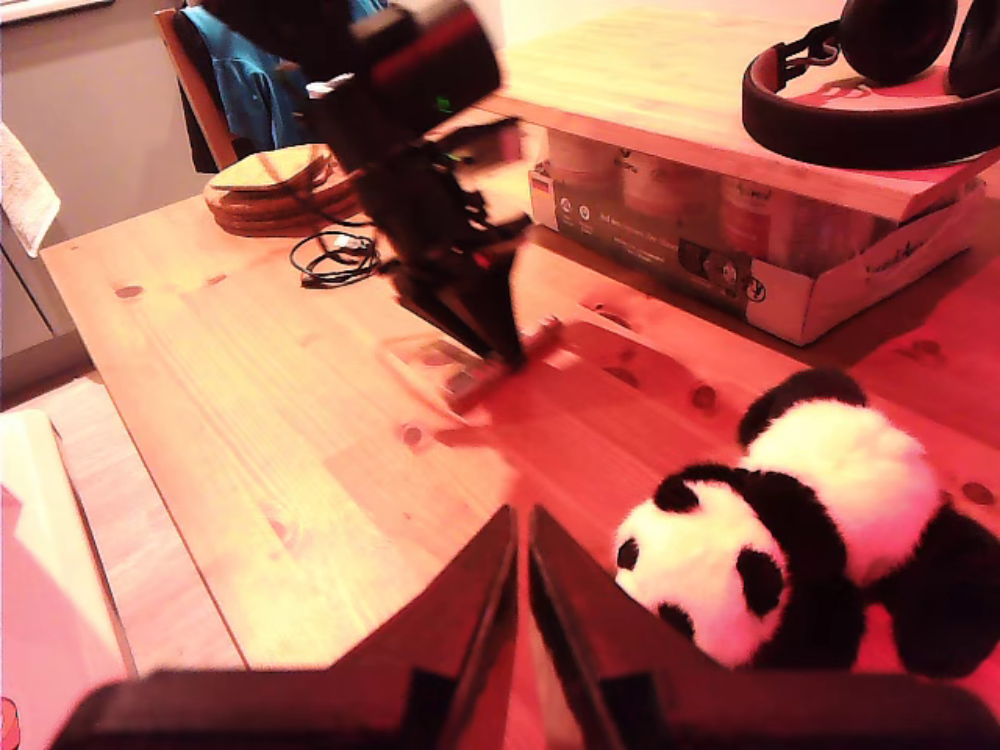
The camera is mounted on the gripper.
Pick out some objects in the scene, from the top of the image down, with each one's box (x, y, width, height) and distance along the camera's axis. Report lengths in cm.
black headphones: [742, 0, 258, 169]; 46.2 cm
wooden board: [481, 8, 475, 211]; 55.2 cm
white towel: [0, 123, 61, 135]; 159.2 cm
cardboard box of jars: [530, 131, 456, 214]; 47.5 cm
wooden board: [208, 144, 123, 50]; 81.0 cm
wooden board: [44, 197, 956, 469]; 44.2 cm
panda plush toy: [616, 370, 384, 307]; 30.0 cm

